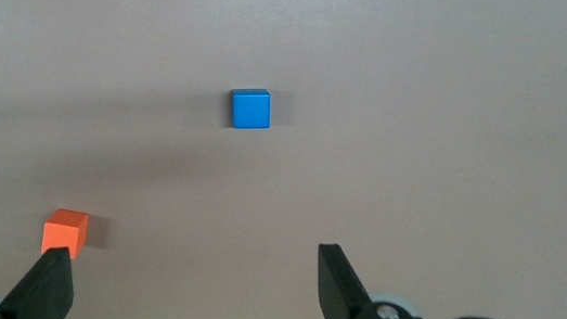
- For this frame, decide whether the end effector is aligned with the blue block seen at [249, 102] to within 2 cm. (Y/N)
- N
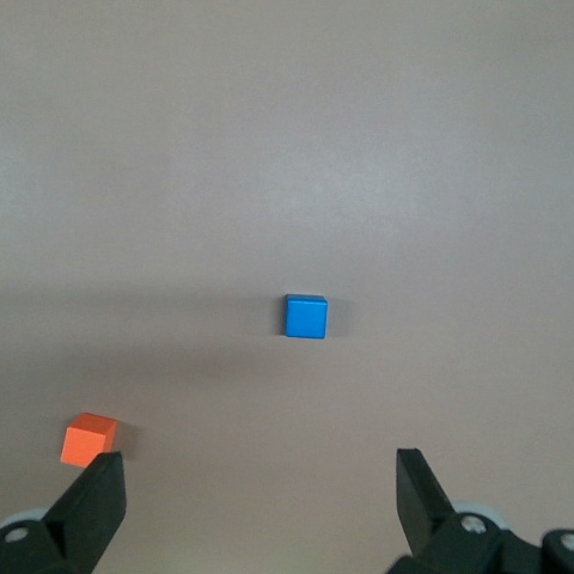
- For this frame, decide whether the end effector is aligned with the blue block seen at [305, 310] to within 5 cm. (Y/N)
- Y
